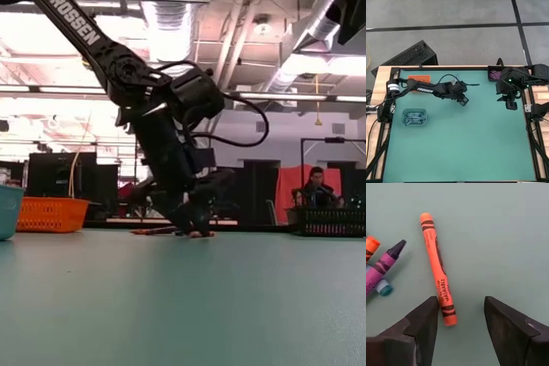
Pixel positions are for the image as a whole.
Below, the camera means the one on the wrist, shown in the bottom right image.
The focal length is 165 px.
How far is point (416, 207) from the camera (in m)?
0.128
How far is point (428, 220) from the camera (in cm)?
11.7
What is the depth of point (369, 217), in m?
0.125
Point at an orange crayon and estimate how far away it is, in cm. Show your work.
Pixel: (437, 266)
Edge pixels: (425, 213), (451, 325)
Apparent span = √((451 - 425)² + (325 - 213)²) = 115 px
Actual span ≈ 8.0 cm
Depth = focal length · actual span / apparent span = 165 · 8.0 / 115 = 11.5 cm
